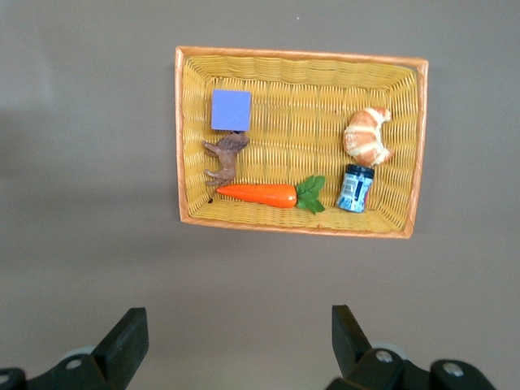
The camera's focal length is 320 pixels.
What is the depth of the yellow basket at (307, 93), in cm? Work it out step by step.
Physical size: about 39.5 cm
Edges: (176, 136), (423, 148)
Size in pixels = sqrt((423 - 176)^2 + (148 - 136)^2) = 247 px
Depth = focal length * physical size / size in pixels = 320 * 39.5 / 247 = 51.2 cm
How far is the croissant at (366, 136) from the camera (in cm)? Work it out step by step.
Physical size: about 9.5 cm
Edges: (365, 108), (369, 166)
Size in pixels = sqrt((369 - 365)^2 + (166 - 108)^2) = 58 px
Depth = focal length * physical size / size in pixels = 320 * 9.5 / 58 = 52.4 cm
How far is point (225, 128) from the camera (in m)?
0.50
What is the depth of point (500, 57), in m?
0.53
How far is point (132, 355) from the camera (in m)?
0.13
